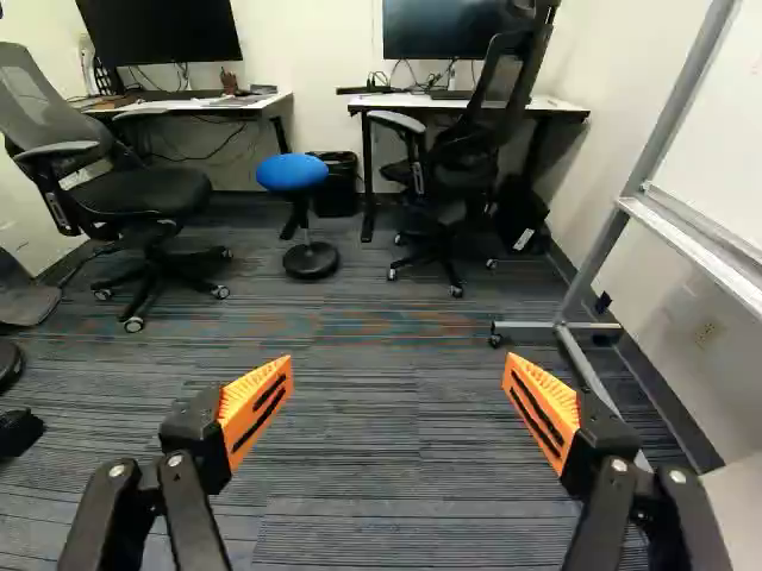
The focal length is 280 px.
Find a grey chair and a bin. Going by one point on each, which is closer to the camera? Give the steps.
Grey chair: pixel (132, 190), depth: about 116.4 cm
Bin: pixel (336, 183), depth: about 203.0 cm
Comparison: 116.4 < 203.0
Answer: grey chair
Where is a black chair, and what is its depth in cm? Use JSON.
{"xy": [441, 165], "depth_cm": 121.1}
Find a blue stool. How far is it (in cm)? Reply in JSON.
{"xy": [291, 173], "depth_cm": 121.5}
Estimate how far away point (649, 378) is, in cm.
107.2
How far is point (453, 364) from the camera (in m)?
1.193
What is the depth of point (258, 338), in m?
1.295
